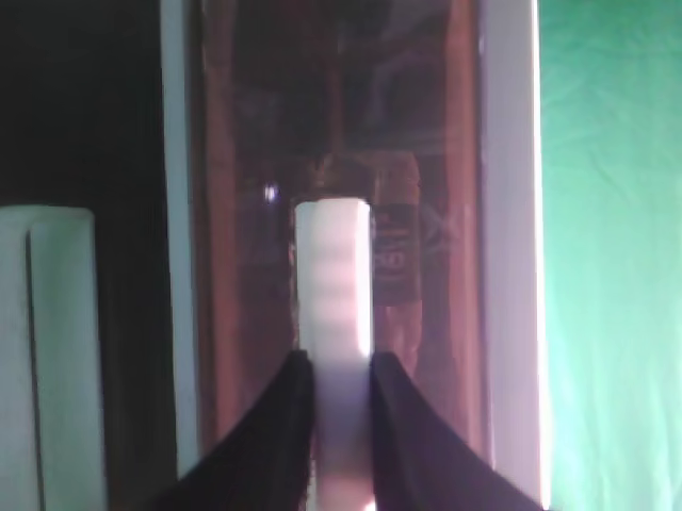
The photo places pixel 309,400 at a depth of 9.9 centimetres.
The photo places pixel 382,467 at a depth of 9.6 centimetres.
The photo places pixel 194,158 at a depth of 15.1 centimetres.
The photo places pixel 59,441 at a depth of 15.1 centimetres.
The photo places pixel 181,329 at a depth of 15.2 centimetres.
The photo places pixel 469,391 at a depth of 14.3 centimetres.
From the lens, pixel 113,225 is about 16.0 centimetres away.
